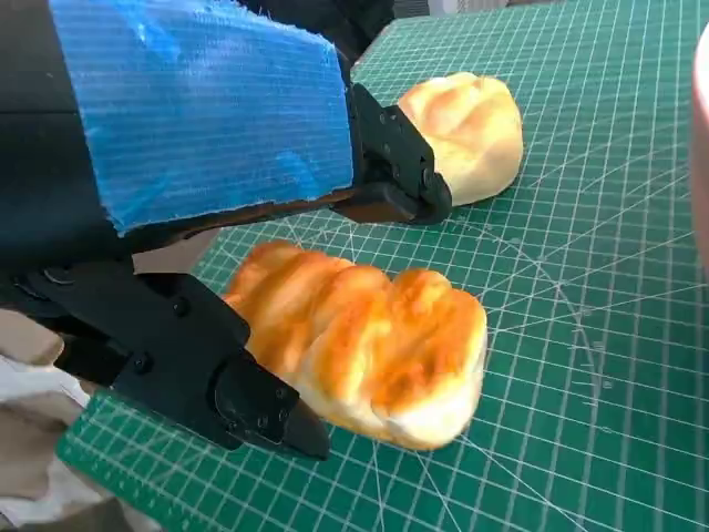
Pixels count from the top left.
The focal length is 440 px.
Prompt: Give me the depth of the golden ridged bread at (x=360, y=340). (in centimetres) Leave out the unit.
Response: 13.7

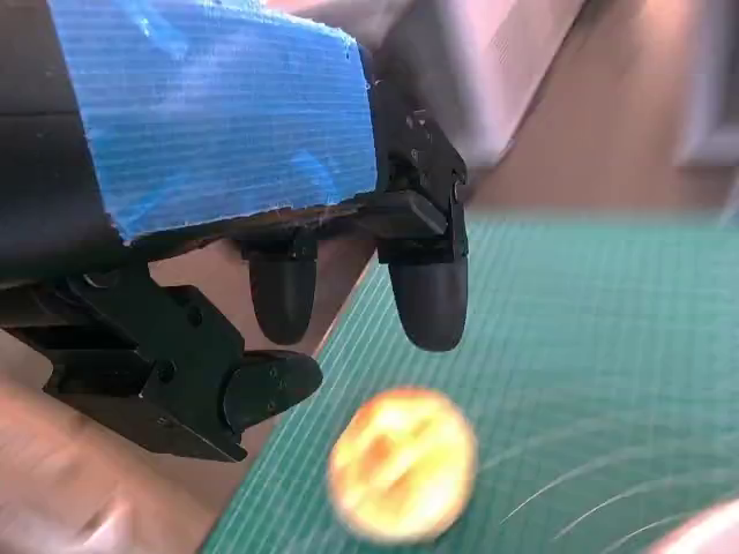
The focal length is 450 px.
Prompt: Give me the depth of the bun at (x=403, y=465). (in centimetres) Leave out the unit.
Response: 22.5

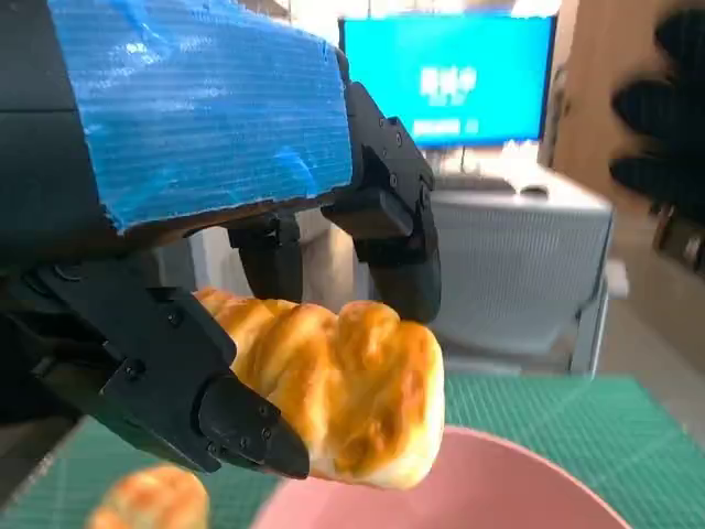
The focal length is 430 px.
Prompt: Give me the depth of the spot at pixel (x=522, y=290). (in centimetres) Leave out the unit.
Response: 105.4

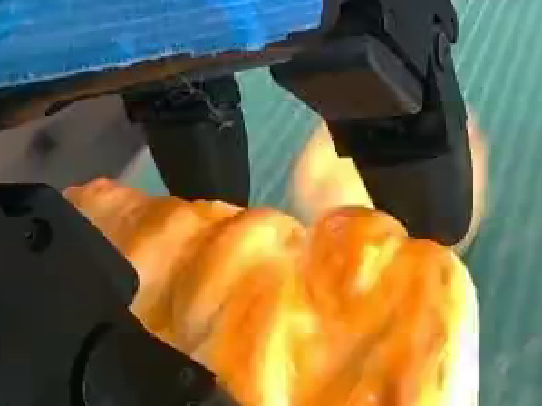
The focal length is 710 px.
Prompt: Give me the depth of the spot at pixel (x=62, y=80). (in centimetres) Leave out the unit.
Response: 6.5

